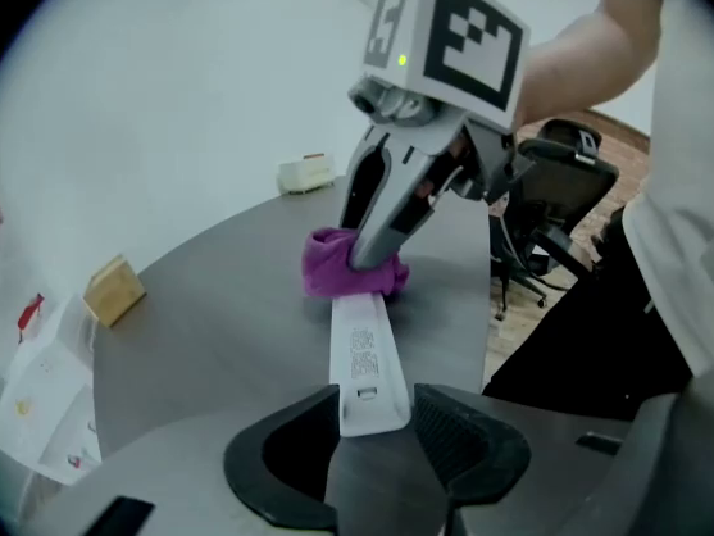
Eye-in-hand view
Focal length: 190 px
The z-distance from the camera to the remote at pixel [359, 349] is 12.3cm.
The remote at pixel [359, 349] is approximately 4.5cm in width.
